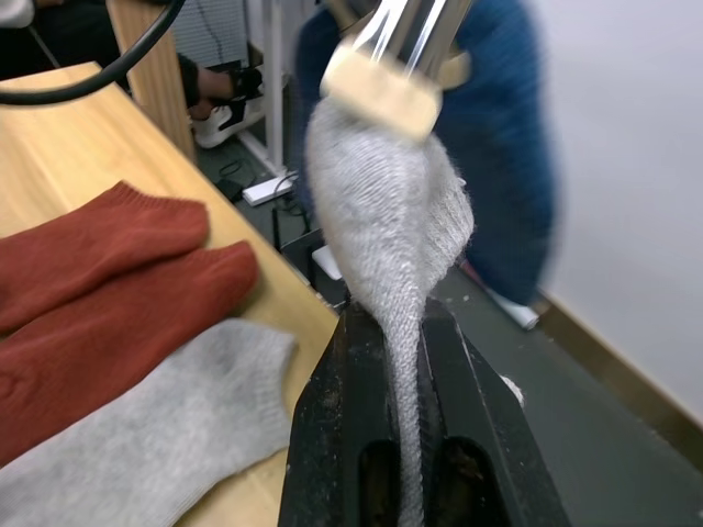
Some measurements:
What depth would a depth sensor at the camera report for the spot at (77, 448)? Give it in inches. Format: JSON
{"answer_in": 8.5}
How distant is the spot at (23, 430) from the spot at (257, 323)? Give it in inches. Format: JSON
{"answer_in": 5.3}
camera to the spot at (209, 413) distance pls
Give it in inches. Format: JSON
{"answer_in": 9.4}
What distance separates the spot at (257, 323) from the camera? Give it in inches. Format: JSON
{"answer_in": 11.2}
